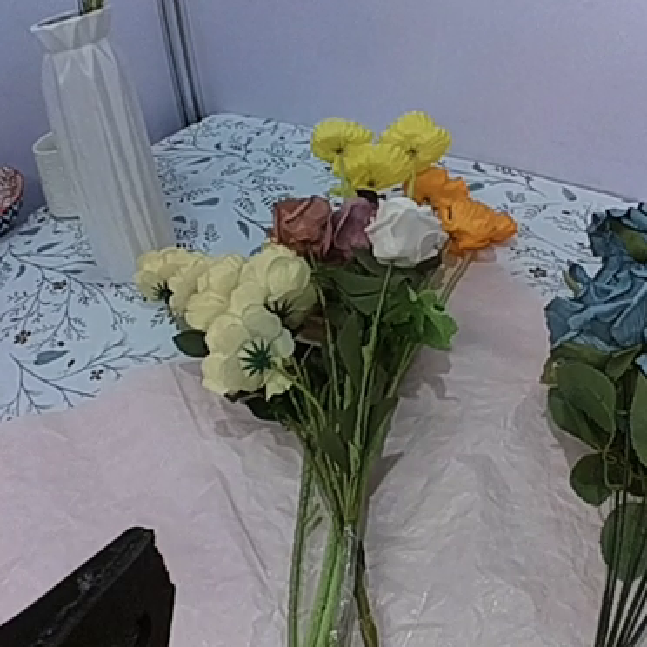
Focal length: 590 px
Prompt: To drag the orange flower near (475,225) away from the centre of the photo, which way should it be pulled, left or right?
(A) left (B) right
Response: B

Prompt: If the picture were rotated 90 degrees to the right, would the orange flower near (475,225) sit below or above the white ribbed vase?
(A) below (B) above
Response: A

